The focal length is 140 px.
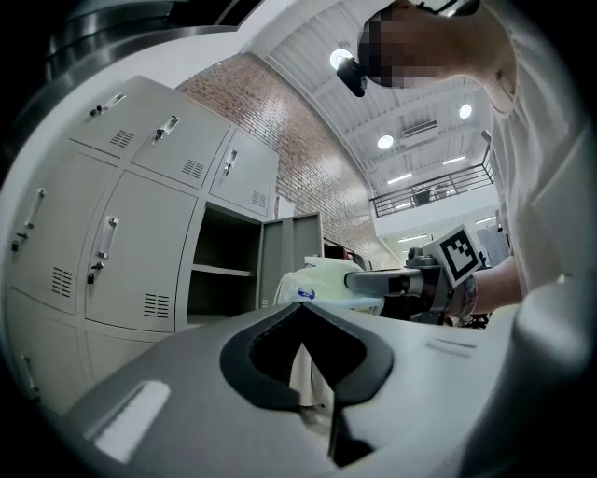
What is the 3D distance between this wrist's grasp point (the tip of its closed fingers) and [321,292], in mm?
74

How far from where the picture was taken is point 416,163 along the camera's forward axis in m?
4.08

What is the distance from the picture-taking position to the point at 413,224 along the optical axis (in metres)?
3.44

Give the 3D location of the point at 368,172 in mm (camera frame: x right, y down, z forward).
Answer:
(2714, -2531, 4868)

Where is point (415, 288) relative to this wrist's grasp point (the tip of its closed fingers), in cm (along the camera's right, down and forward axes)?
(14.8, 1.6, 4.1)

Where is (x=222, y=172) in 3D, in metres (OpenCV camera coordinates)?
(-0.300, -0.255, 0.485)

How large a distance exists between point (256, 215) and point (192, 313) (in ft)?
1.71

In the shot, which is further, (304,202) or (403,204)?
(403,204)

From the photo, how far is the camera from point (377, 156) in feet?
14.28

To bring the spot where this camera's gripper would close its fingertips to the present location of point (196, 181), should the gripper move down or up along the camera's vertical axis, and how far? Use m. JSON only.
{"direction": "up", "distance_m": 0.244}

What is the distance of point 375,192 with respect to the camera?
5249mm

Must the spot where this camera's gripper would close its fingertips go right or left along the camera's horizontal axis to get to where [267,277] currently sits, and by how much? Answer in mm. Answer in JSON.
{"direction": "left", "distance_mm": 130}

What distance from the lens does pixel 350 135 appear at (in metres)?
3.77

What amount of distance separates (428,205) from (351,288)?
15.982ft

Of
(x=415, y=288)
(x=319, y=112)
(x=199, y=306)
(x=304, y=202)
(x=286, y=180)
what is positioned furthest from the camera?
(x=319, y=112)

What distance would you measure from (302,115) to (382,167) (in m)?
3.90

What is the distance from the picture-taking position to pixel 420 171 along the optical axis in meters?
4.20

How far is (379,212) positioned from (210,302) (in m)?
5.27

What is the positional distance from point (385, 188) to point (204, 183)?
631.7 cm

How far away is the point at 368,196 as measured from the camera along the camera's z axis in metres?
4.88

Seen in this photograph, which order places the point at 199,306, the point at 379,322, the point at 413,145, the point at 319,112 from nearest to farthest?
the point at 379,322 → the point at 199,306 → the point at 319,112 → the point at 413,145

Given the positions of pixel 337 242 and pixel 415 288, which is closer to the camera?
pixel 415 288

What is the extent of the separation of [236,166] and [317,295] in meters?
0.60

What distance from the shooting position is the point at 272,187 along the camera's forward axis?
68.3 cm

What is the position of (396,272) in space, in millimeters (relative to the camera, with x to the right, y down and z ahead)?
(130, 46, 162)

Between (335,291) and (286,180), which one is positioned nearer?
(335,291)

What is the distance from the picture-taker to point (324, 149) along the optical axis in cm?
253.8
